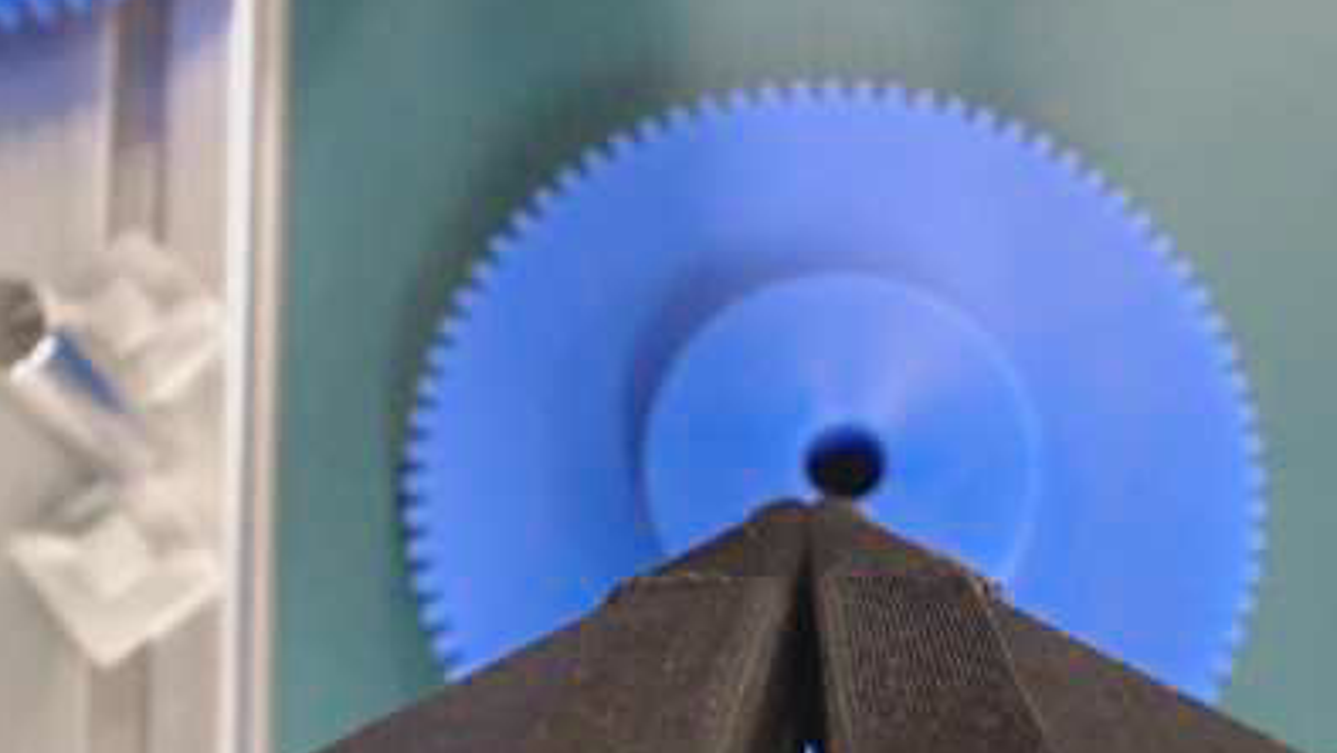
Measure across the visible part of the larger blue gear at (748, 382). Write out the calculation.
Physical span ≈ 12.1 cm
Endpoints: (425, 373), (1246, 398)
Apparent span = √((1246 − 425)² + (398 − 373)²) = 821 px
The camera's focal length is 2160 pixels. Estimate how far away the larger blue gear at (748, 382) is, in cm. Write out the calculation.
Depth = focal length × physical span / apparent span = 2160 × 12.1 / 821 = 31.8 cm
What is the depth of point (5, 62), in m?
0.305
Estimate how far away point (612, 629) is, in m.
0.129
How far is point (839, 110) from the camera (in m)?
0.329
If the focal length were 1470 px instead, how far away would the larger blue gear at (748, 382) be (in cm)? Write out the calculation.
Depth = focal length × physical span / apparent span = 1470 × 12.1 / 821 = 21.7 cm
